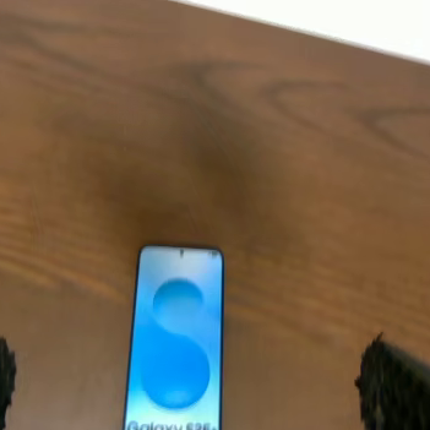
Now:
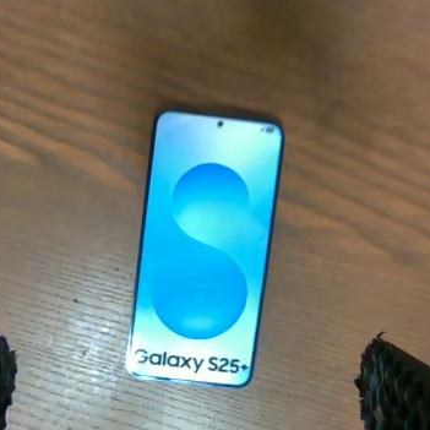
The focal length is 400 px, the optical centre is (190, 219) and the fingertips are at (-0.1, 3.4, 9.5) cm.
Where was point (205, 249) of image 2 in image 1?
[178, 340]
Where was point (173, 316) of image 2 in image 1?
[157, 392]
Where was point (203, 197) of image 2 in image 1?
[174, 303]
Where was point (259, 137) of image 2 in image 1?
[208, 261]
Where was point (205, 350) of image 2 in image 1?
[183, 418]
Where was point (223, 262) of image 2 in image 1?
[192, 349]
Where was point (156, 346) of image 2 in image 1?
[145, 418]
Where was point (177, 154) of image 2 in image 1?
[154, 275]
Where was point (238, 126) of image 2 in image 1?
[193, 254]
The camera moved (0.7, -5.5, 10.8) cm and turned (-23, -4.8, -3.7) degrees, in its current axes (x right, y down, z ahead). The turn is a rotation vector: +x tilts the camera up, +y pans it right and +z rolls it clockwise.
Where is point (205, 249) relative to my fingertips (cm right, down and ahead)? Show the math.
Same point in image 1: (178, 340)
Lens distortion: small
With the camera's turn undone = (178, 340) rotated by (23, 4.8, 3.7) degrees = (209, 176)
Parallax in y = 176 - 249 = -73 px
Pixels from centre = 176 - 219 = -43 px
Depth = (focal length * move down - pixels from centre * move ahead) / parallax = (400 * (-5.5) - (-43) * 10.8) / (-73) = (-2200 - (-464.4)) / (-73) = -1735.6 / (-73) = 23.8 cm
Right of the camera = (x - centre x) * depth / focal length = (205 - 190) * 23.8 / 400 = 0.9 cm
Down from the camera = (y - centre y) * depth / focal length = (249 - 219) * 23.8 / 400 = 1.8 cm
From the fingertips = (right, down, depth) - fingertips = (0.9, 1.8, 23.8) - (-0.1, 3.4, 9.5) = (1.0, -1.6, 14.3) cm
Between the fingers? no
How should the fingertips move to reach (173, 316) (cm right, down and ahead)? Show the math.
Same point in image 1: (157, 392)
Lens distortion: small
With the camera's turn undone = (157, 392) rotated by (23, 4.8, 3.7) degrees = (187, 220)
Parallax in y = 220 - 316 = -96 px
Pixels from centre = 220 - 219 = 1 px
Depth = (focal length * move down - pixels from centre * move ahead) / parallax = (400 * (-5.5) - 1 * 10.8) / (-96) = (-2200 - 10.8) / (-96) = -2210.8 / (-96) = 23.0 cm
Right of the camera = (x - centre x) * depth / focal length = (173 - 190) * 23.0 / 400 = -1.0 cm
Down from the camera = (y - centre y) * depth / focal length = (316 - 219) * 23.0 / 400 = 5.6 cm
From the fingertips = (right, down, depth) - fingertips = (-1.0, 5.6, 23.0) - (-0.1, 3.4, 9.5) = (-0.9, 2.2, 13.5) cm
Between the fingers? no
